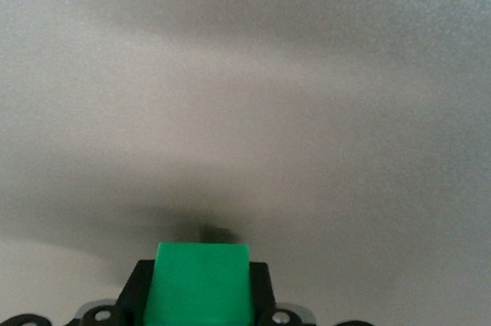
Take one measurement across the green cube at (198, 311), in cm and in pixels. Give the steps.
True span ≈ 3.4 cm
Edge pixels: (144, 310), (253, 314)
Apparent span = √((253 − 144)² + (314 − 310)²) = 109 px
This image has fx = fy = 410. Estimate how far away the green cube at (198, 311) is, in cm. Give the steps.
Distance = focal length × true span / apparent span = 410 × 3.4 / 109 = 12.8 cm
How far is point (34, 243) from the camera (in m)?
0.170
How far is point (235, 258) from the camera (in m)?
0.144
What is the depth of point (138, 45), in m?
0.127
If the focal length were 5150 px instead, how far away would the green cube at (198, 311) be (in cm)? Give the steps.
Distance = focal length × true span / apparent span = 5150 × 3.4 / 109 = 160.6 cm
